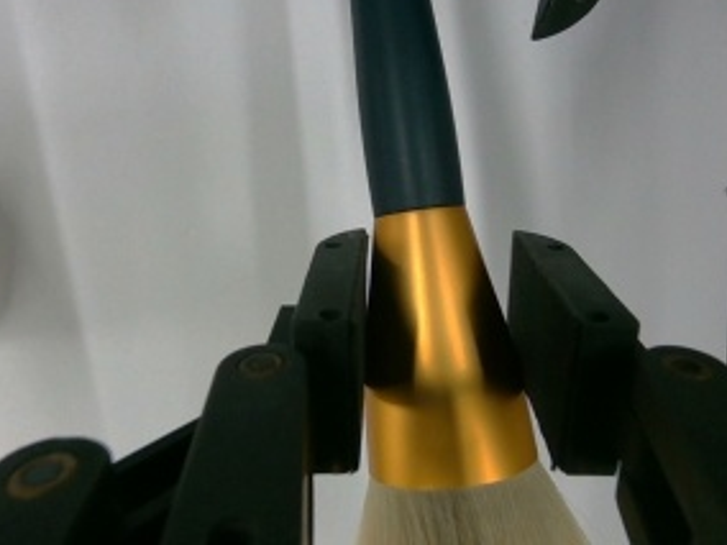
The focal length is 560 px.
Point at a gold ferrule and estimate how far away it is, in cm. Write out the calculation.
Location: (433, 344)
Endpoints: (415, 210), (457, 488)
Size in the image = √((457 - 415)² + (488 - 210)²) = 281 px
Actual size ≈ 3.9 cm
Distance = focal length · actual size / size in the image = 560 · 3.9 / 281 = 7.8 cm
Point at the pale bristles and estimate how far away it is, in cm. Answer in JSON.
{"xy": [459, 507], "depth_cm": 7.3}
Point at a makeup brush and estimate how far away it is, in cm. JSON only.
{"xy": [410, 139], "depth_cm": 8.3}
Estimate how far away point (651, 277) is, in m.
0.19
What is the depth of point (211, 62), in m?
0.19
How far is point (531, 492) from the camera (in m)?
0.07
